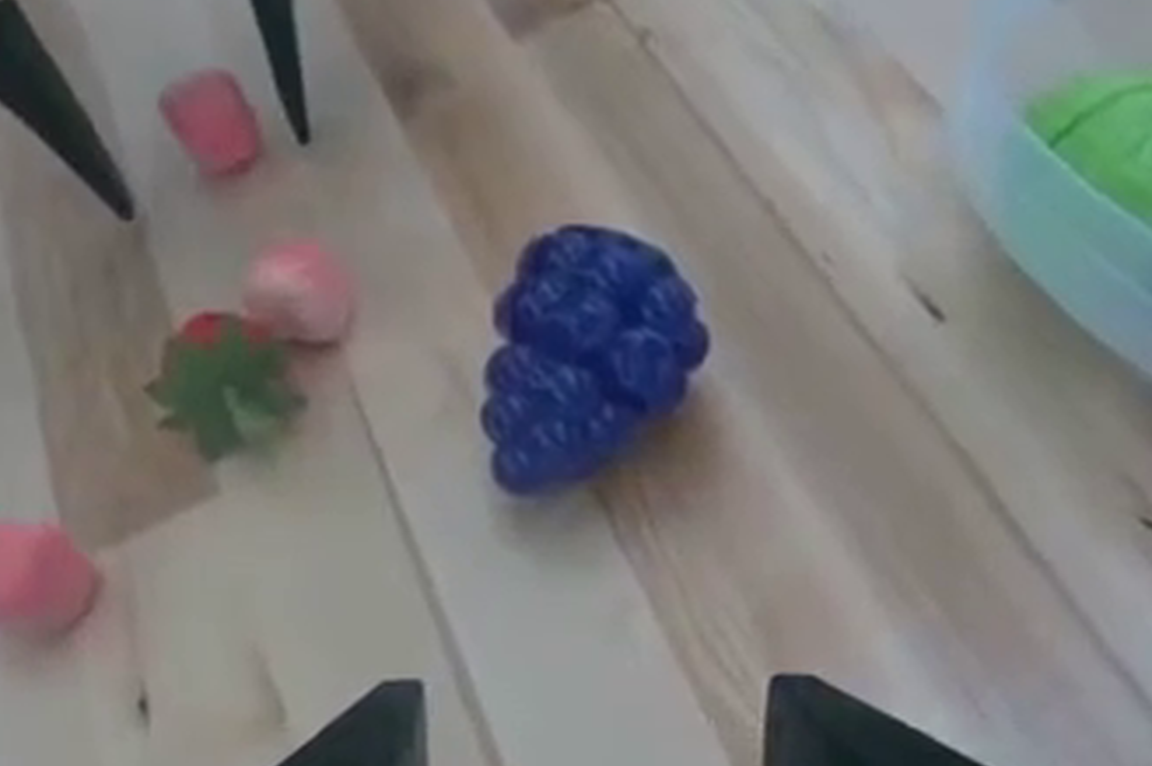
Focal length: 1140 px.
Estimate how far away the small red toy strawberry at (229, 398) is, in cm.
29.1
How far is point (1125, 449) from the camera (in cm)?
24.6
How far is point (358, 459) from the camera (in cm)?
29.8
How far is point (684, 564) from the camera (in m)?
0.260
